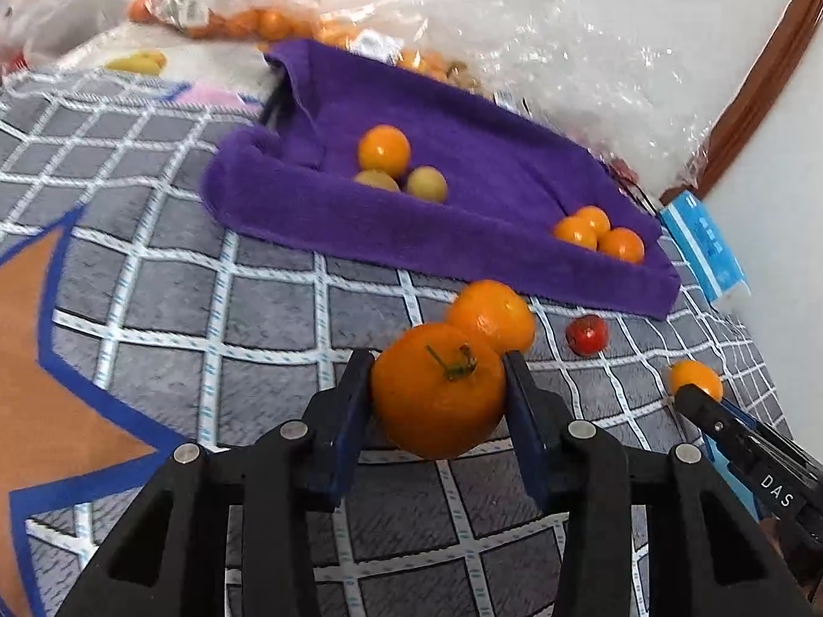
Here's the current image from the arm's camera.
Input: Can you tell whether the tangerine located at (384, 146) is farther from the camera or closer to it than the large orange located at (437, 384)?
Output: farther
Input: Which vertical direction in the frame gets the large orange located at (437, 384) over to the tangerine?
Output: up
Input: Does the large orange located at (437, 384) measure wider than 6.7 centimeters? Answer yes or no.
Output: no
